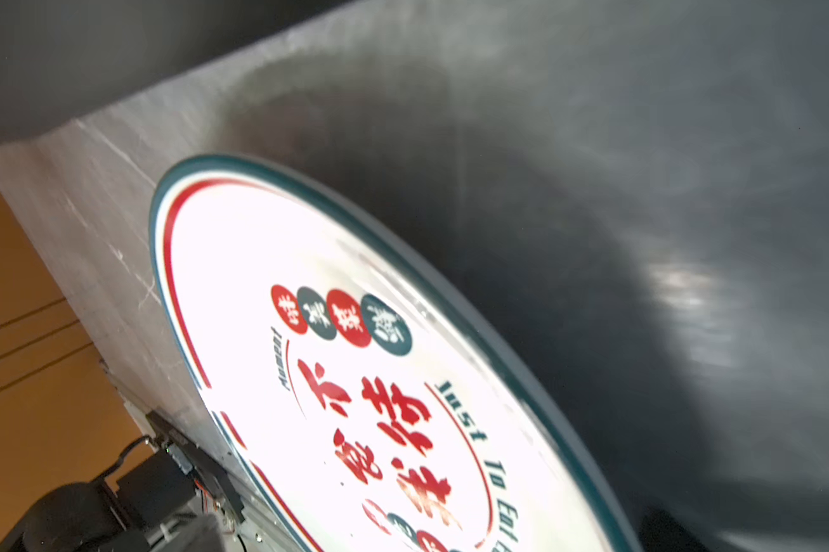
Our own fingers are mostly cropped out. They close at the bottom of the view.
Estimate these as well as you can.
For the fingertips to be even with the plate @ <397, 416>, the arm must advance 43 mm.
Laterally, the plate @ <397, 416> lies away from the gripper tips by 10 mm to the left.
